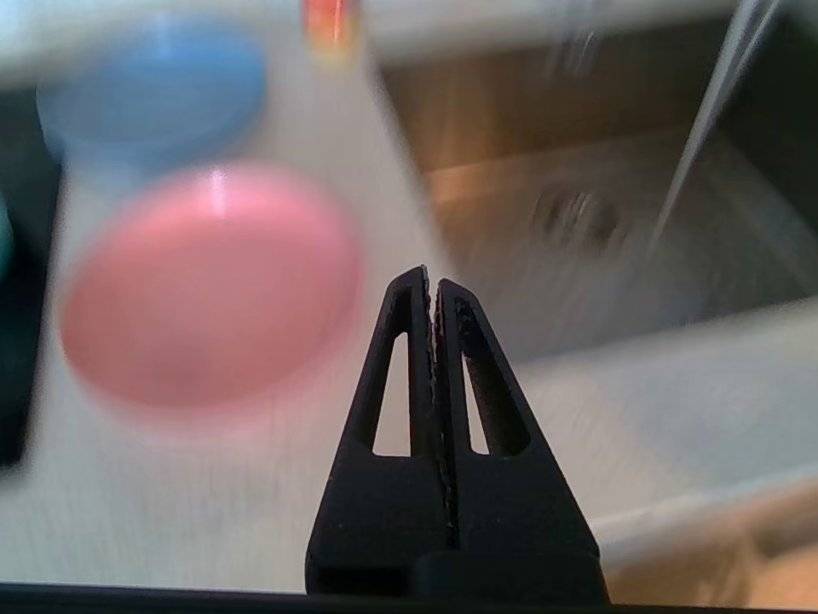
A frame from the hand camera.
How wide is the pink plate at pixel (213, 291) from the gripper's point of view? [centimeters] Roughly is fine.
About 21 cm, judging by the image.
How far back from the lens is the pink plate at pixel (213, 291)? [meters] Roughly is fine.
The camera is 0.41 m from the pink plate at pixel (213, 291).
